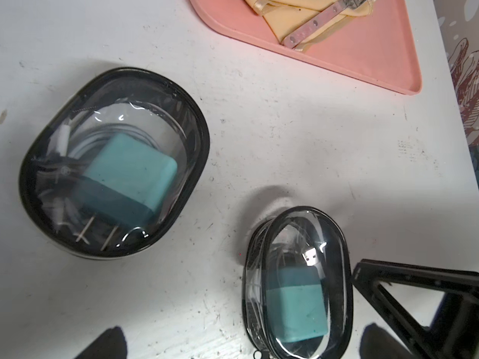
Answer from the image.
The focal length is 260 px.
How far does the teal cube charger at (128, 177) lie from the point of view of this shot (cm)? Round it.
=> That's 14 cm.
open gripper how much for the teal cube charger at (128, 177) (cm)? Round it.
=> I'd put it at 4 cm.
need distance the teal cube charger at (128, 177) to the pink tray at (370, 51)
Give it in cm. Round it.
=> Straight line: 37 cm.
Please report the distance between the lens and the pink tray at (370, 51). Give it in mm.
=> Close to 354 mm.
